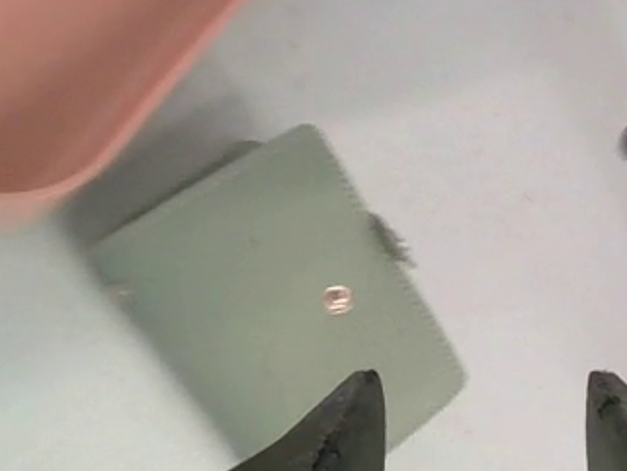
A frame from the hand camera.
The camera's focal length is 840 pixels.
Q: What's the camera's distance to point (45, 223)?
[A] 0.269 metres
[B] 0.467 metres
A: A
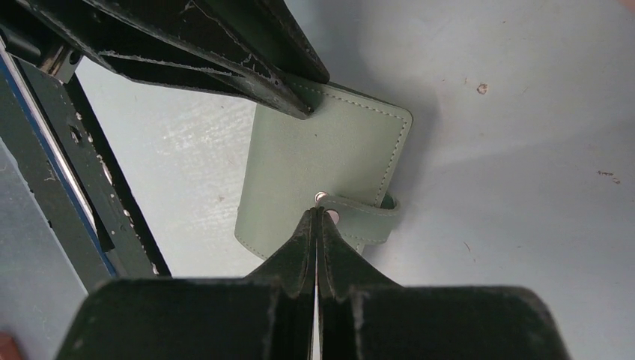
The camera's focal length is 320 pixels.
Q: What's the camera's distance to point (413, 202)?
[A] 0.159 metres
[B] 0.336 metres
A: A
